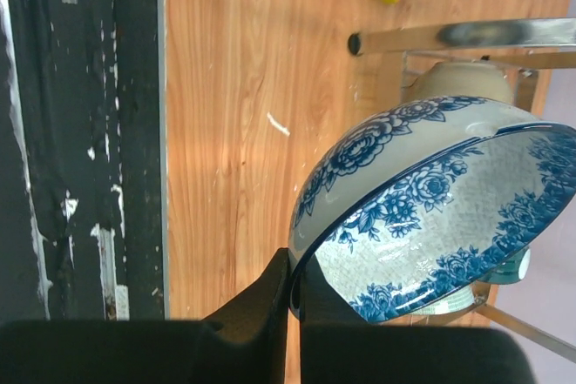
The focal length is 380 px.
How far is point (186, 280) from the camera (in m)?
0.36
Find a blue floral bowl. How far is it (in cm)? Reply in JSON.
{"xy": [447, 178], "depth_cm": 17.9}
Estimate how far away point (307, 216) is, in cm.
11.6
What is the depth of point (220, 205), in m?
0.36
